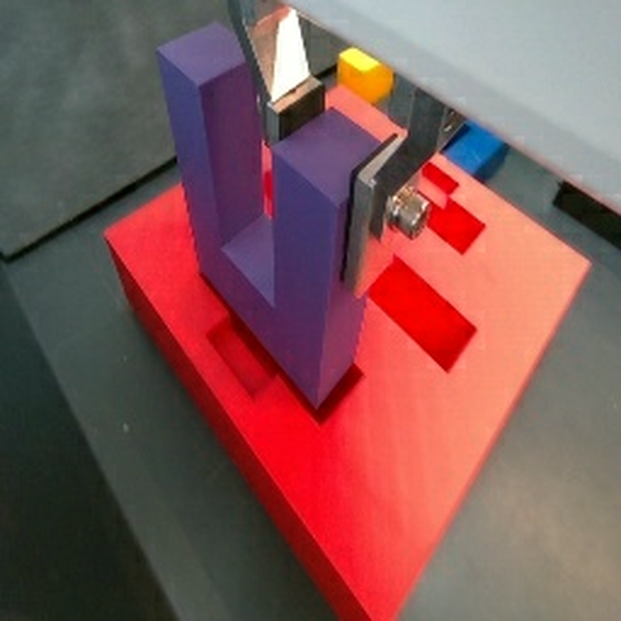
**Question:** From where this photo was taken, how far away is pixel (x=442, y=321)?
[A] 0.139 meters
[B] 0.241 meters
**Answer:** B

**Question:** Give the depth of pixel (x=192, y=304) relative to the camera.
[A] 0.335 meters
[B] 0.218 meters
[C] 0.143 meters
**Answer:** B

**Question:** What distance separates pixel (x=474, y=321) from the camera?
[A] 0.134 meters
[B] 0.223 meters
**Answer:** B

**Question:** I'd like the distance from the camera to pixel (x=64, y=40).
[A] 0.310 meters
[B] 0.513 meters
**Answer:** A

**Question:** Can you tell if pixel (x=253, y=355) is closer to the camera than pixel (x=124, y=340)?
[A] Yes
[B] No
**Answer:** A

**Question:** Using depth, how far is pixel (x=442, y=321) from pixel (x=124, y=340)?
[A] 0.217 meters
[B] 0.474 meters
**Answer:** A

**Question:** Distance of pixel (x=345, y=362) relative to pixel (x=253, y=355)?
[A] 0.054 meters
[B] 0.035 meters
**Answer:** A

**Question:** What distance is pixel (x=345, y=362) from the camera at?
[A] 0.054 meters
[B] 0.103 meters
[C] 0.371 meters
[D] 0.195 meters
**Answer:** D

